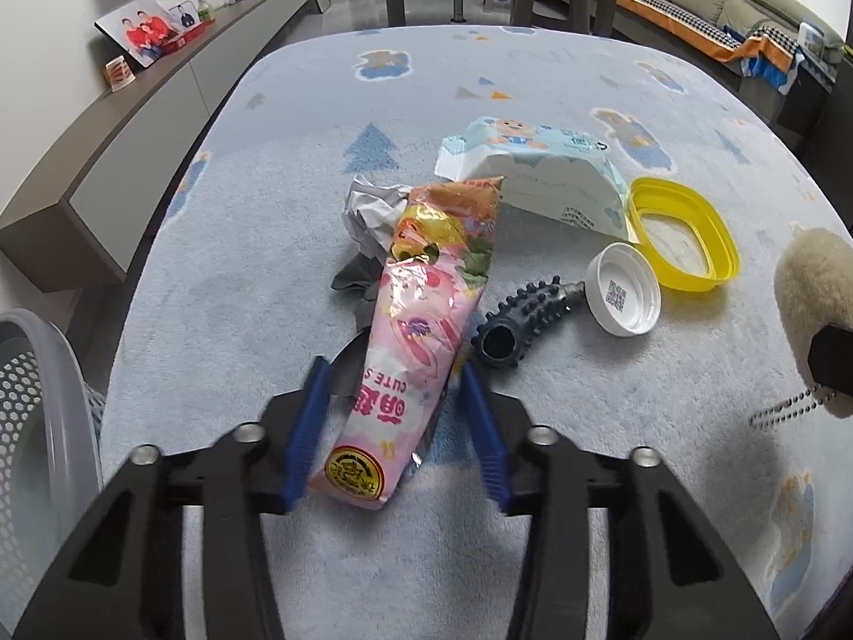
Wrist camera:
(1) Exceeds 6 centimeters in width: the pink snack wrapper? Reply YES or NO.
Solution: NO
